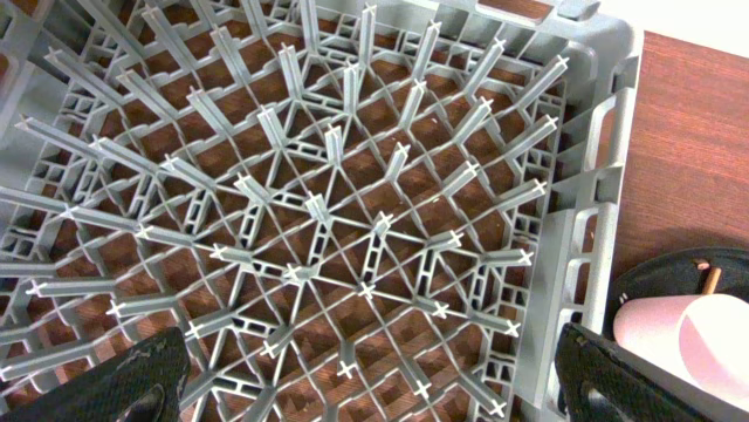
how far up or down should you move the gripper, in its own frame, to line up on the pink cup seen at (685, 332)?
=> 14.4 centimeters down
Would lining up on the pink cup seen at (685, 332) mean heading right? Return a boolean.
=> True
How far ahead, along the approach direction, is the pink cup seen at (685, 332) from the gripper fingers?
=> 15.5 centimeters
